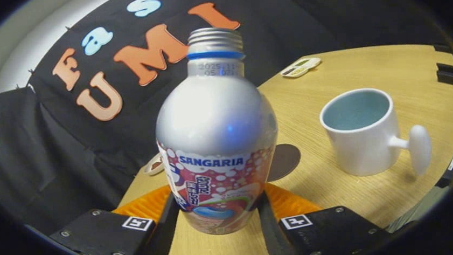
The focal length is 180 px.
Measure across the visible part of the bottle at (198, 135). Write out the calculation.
True span ≈ 6.1 cm
Opposite edges: (158, 147), (273, 113)
Span in the image = √((273 − 158)² + (147 − 113)²) = 120 px
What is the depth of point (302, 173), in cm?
18.1
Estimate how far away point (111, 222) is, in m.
0.067
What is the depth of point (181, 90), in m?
0.084
